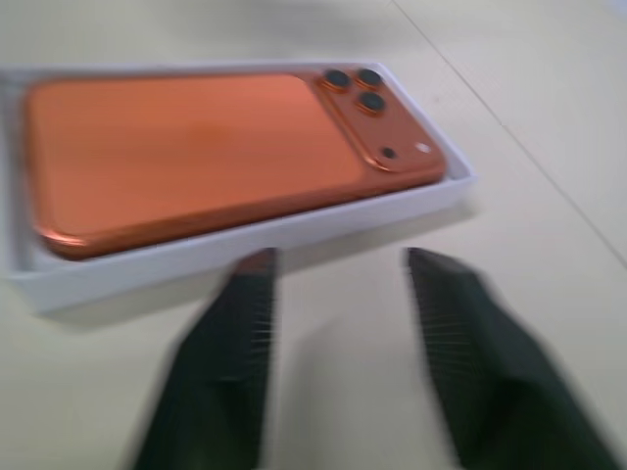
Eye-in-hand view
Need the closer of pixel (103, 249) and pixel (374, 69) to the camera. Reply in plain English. The closer one is pixel (103, 249).
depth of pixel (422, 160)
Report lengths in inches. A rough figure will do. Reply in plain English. That's 7 inches.
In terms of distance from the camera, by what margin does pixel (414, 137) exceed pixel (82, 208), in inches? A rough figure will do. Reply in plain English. 3 inches.
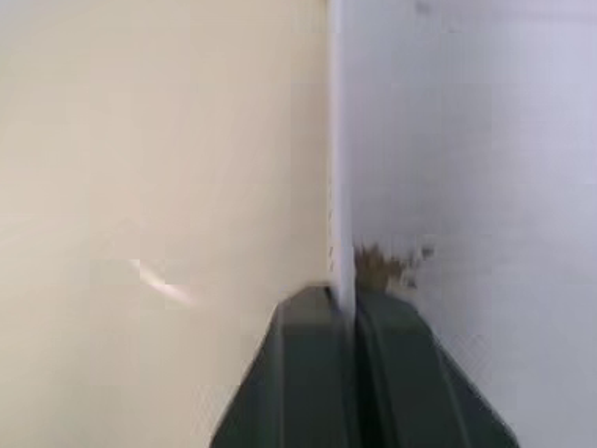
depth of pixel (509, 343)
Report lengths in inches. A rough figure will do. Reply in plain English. That's 4 inches.
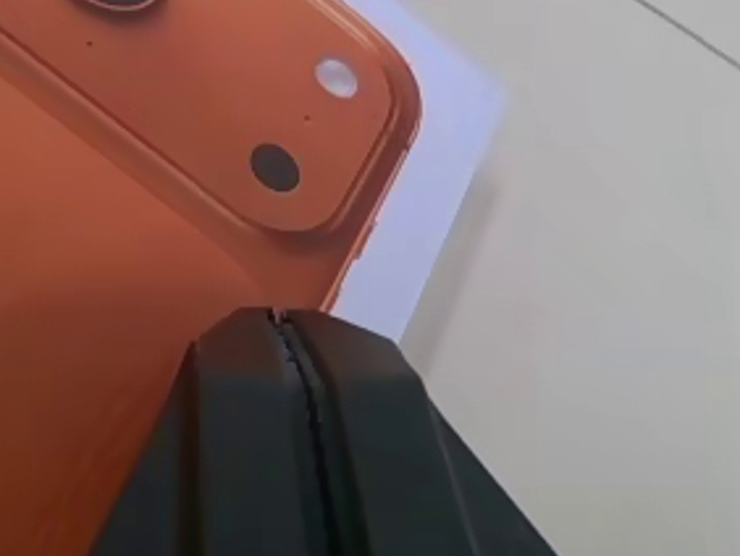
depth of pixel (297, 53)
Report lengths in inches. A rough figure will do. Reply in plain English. That's 5 inches.
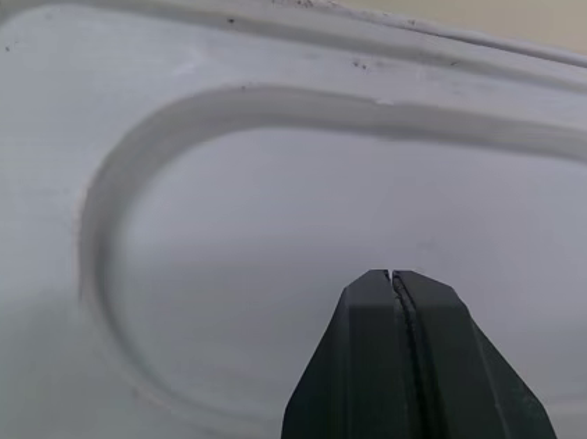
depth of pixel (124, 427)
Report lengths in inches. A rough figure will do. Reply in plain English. That's 3 inches.
